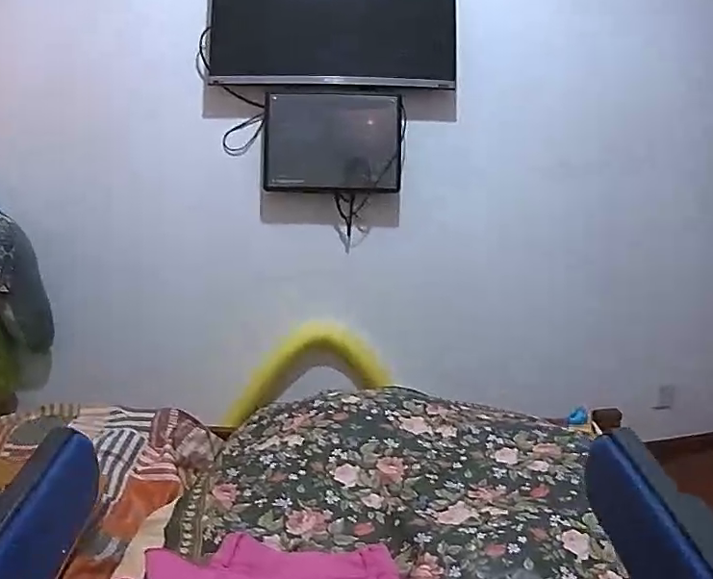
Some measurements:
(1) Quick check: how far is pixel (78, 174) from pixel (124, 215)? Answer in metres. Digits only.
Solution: 0.20
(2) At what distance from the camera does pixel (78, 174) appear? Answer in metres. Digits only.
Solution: 1.66
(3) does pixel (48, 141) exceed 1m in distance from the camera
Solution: Yes.
